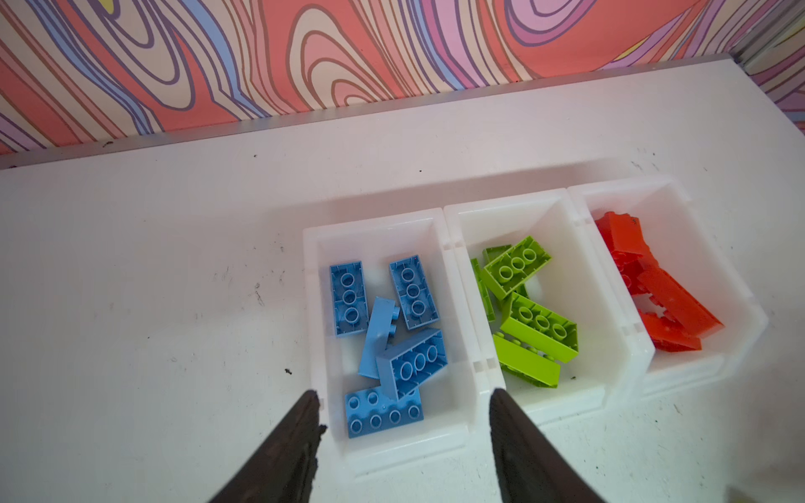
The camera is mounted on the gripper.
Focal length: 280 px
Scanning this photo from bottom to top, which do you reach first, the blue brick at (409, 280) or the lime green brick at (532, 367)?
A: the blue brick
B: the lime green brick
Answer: B: the lime green brick
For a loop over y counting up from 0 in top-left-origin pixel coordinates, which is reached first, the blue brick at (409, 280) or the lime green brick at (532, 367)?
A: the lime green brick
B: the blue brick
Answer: B: the blue brick
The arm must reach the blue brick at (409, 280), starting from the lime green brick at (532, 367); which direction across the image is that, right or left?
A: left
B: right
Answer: A: left
